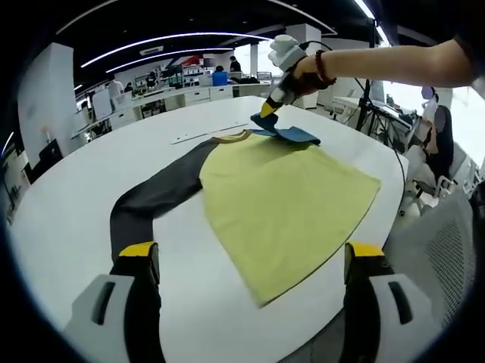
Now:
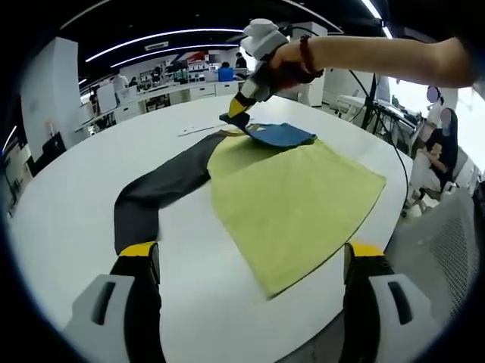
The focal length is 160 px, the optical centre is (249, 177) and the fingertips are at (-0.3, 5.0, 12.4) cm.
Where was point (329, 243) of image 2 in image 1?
[323, 248]
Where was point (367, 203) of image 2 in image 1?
[362, 206]
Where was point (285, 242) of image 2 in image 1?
[278, 249]
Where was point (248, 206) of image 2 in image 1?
[241, 214]
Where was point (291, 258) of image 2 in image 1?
[284, 265]
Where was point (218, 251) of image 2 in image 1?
[211, 261]
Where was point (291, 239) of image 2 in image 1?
[284, 246]
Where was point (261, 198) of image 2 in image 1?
[255, 206]
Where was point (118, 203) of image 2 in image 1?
[114, 214]
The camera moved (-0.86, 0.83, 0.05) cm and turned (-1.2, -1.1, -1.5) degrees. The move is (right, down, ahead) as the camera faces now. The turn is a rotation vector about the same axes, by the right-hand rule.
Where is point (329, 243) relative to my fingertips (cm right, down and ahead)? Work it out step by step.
Match in image 1: (323, 248)
Lens distortion: too large to triangulate
Depth: about 18.7 cm
Right of the camera: about 10.9 cm
Down from the camera: about 9.1 cm
From the fingertips = (right, down, depth) - fingertips = (10.9, 9.1, 18.7) - (-0.3, 5.0, 12.4) = (11.2, 4.1, 6.3) cm
Between the fingers? no
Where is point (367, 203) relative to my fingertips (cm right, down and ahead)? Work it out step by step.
Match in image 1: (362, 206)
Lens distortion: too large to triangulate
Depth: about 24.2 cm
Right of the camera: about 22.5 cm
Down from the camera: about 4.8 cm
From the fingertips = (right, down, depth) - fingertips = (22.5, 4.8, 24.2) - (-0.3, 5.0, 12.4) = (22.8, -0.2, 11.8) cm
Between the fingers? no
